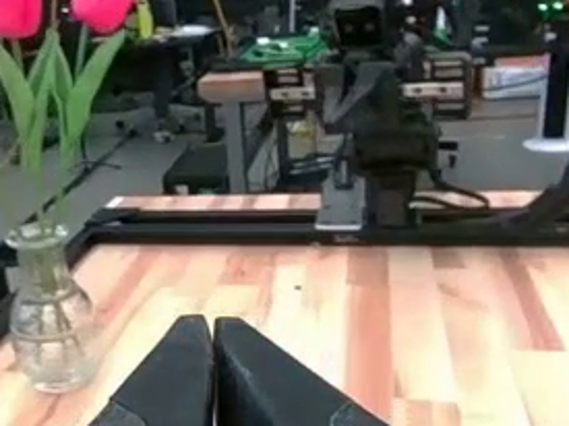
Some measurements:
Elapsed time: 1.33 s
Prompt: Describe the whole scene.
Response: A gripper with dark fingers points out over a light wooden tabletop, with a clear glass vase of pink flowers and green leaves on the left. A black bar runs along the far side of the tabletop, with black robotic equipment mounted near it. Behind that is a cluttered workspace with a grey floor.

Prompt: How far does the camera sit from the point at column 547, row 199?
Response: Close to 77.3 cm.

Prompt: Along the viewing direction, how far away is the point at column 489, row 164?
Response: Around 373.5 cm.

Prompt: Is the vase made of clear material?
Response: Yes, it's see-through.

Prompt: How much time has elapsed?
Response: 1.33 s

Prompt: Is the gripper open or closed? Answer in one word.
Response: Closed

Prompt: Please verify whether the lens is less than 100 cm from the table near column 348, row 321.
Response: yep

